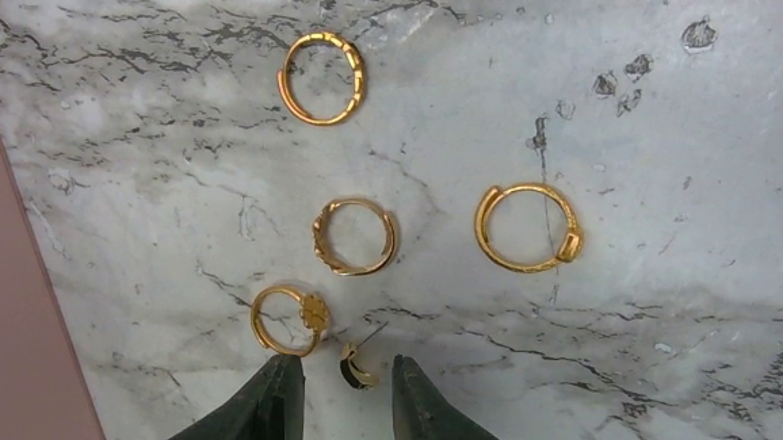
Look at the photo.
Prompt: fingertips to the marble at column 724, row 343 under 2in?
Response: no

